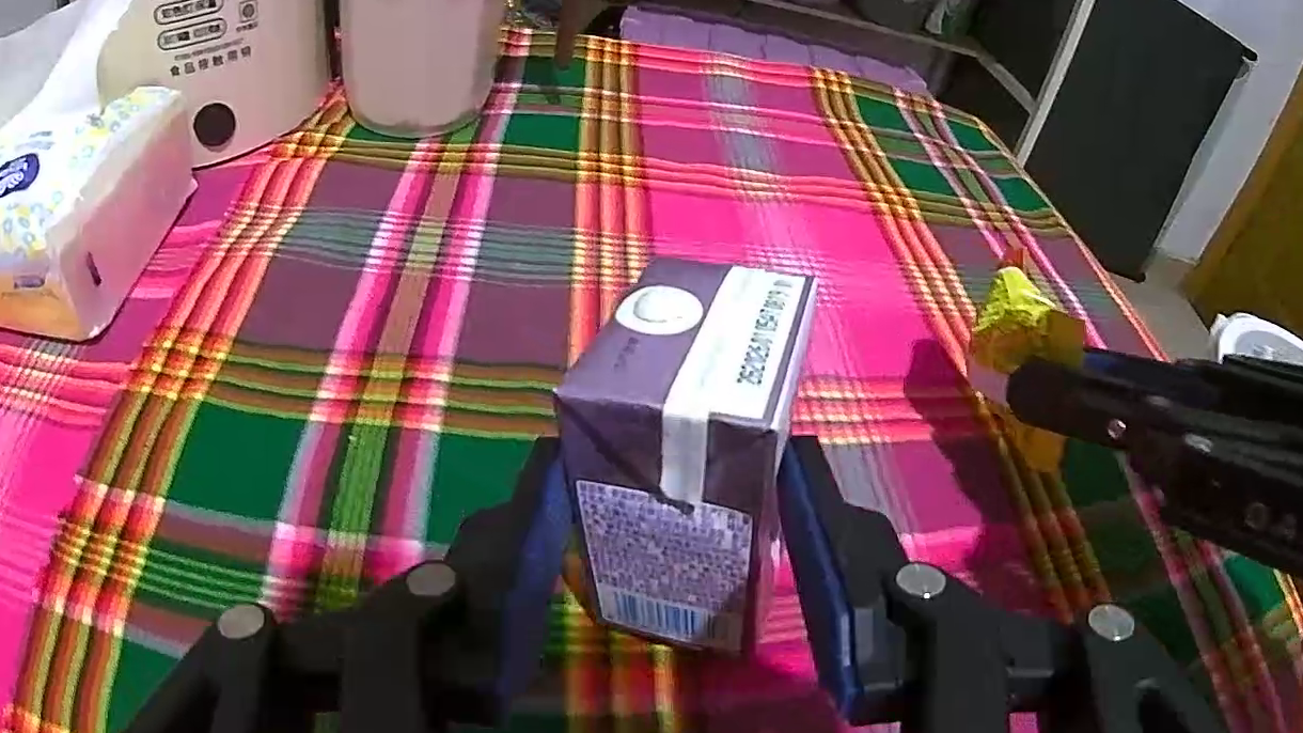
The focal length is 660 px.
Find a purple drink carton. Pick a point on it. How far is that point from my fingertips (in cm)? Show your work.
Where the fingertips would meet: at (670, 455), depth ≈ 13.1 cm
Purple drink carton: at (672, 409), depth ≈ 9.9 cm
Ahead = object depth − fingertip depth = 9.9 − 13.1 = -3.2 cm
Right of the fingertips ≈ 0.0 cm
Down from the fingertips ≈ -1.6 cm
Distance = √(ahead² + right² + down²) = √((-3.2)² + 0.0² + (-1.6)²) = 3.6 cm
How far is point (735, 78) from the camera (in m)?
0.39
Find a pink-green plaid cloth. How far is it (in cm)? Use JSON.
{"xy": [328, 371], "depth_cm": 17.8}
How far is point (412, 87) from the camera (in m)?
0.27
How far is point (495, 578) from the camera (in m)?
0.08
